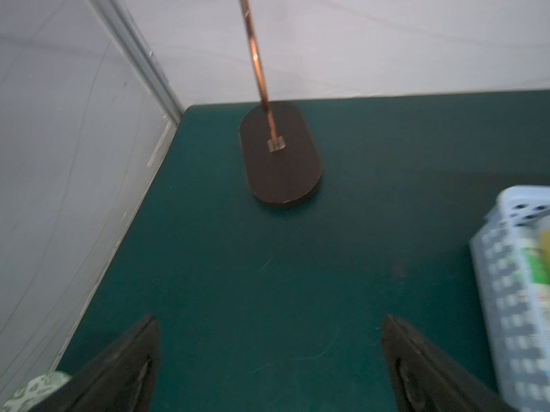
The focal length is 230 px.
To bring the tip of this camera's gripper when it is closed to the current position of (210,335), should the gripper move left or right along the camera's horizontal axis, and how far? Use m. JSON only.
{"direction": "left", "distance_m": 0.076}

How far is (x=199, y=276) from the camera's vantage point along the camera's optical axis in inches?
12.33

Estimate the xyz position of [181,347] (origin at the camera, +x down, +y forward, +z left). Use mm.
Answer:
(155, 274, 110)

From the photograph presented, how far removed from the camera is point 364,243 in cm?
28.6

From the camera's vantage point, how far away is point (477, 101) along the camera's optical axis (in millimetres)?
353

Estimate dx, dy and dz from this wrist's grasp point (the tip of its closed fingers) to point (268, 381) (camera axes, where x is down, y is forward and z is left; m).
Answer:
(0.120, 0.143, 0.007)

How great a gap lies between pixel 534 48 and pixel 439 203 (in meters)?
0.256

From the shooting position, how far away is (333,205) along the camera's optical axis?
0.320 m

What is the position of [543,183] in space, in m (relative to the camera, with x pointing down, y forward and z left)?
(-0.025, 0.273, -0.319)

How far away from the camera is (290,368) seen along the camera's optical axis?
0.241m

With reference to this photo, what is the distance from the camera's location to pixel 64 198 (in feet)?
1.154

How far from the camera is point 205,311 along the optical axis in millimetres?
289

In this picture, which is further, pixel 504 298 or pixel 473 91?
pixel 473 91

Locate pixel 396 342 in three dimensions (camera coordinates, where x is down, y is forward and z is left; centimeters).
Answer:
(5.0, 9.1, -4.7)

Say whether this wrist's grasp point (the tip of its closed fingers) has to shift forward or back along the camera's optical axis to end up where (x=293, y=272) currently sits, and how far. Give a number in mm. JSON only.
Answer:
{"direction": "forward", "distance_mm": 191}

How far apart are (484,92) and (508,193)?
9.81 inches

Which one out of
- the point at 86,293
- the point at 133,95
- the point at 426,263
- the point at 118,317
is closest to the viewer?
the point at 426,263

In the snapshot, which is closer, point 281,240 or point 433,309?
point 433,309

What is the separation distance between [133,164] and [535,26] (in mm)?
658

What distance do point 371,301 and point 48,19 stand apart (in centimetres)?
55.1

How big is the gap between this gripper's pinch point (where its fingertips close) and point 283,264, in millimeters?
200

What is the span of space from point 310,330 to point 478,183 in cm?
26.9

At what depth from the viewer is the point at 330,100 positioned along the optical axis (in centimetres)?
42.6

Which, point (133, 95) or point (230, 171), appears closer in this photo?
point (230, 171)

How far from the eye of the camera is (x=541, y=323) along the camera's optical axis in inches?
6.23

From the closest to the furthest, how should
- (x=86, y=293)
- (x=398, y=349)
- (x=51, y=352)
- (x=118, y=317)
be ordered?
(x=398, y=349)
(x=118, y=317)
(x=51, y=352)
(x=86, y=293)

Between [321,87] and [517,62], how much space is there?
0.283 meters
